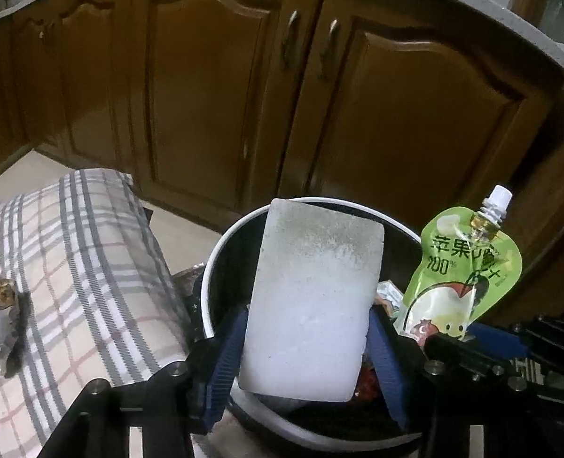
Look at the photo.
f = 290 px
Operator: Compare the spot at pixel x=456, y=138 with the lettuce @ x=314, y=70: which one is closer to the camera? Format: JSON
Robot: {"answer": null}
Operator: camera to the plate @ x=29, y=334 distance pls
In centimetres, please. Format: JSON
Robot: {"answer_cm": null}
Operator: what is distance of the plaid-covered worktop @ x=81, y=274 to the camera
In centimetres, please. Format: JSON
Robot: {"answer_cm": 17.0}
Operator: Give me the depth of the spot at pixel x=138, y=104. In centimetres, please. Format: JSON
Robot: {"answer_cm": 61.9}
